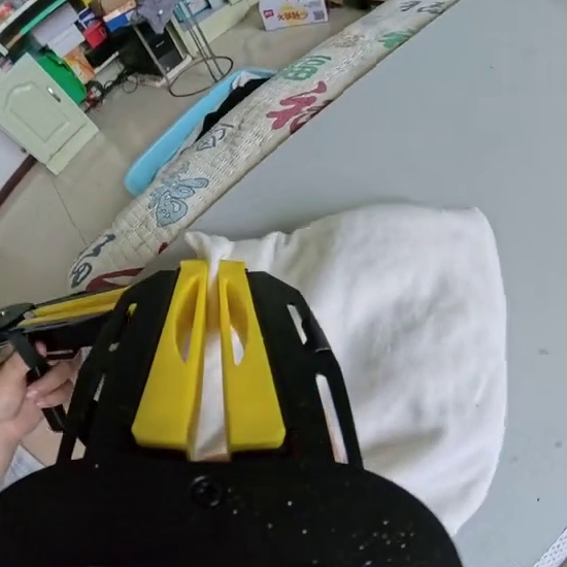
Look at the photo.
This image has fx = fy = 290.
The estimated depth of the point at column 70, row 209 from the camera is 1.372 metres.
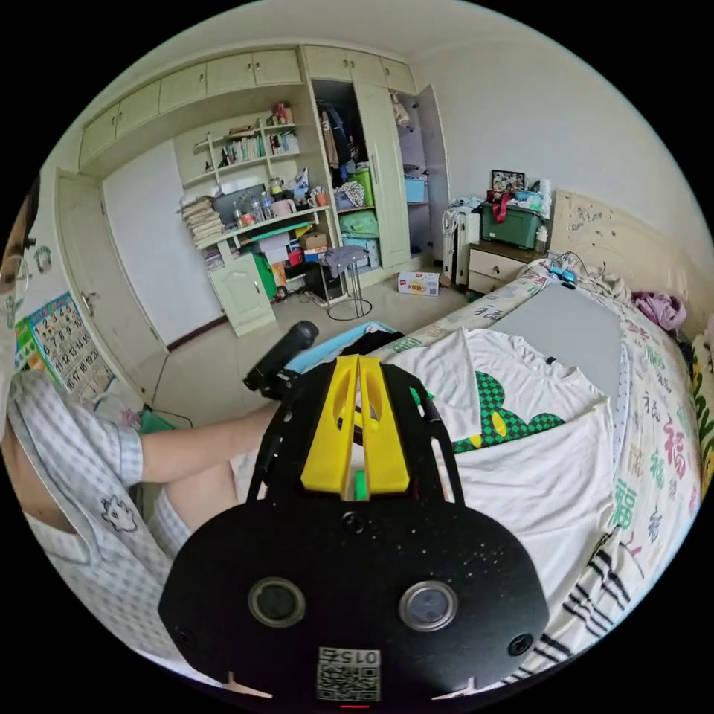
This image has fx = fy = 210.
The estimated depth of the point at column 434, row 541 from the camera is 0.038 metres.
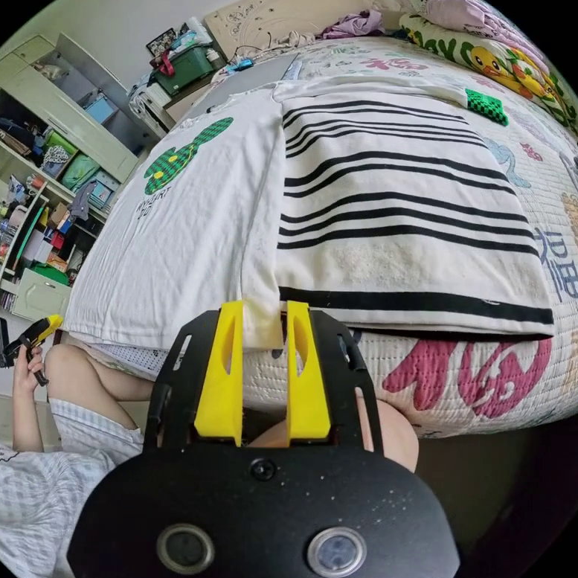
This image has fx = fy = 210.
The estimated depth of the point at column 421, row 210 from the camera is 0.180 metres.
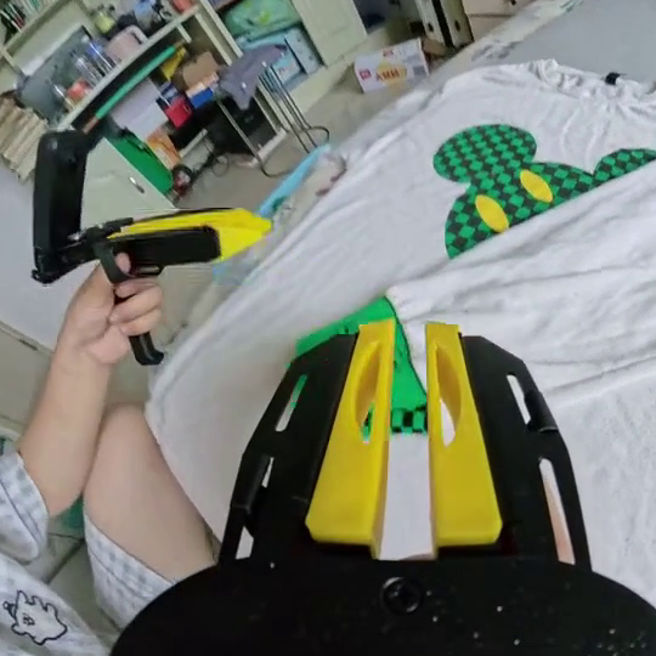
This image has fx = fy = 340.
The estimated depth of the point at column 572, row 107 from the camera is 0.356 metres.
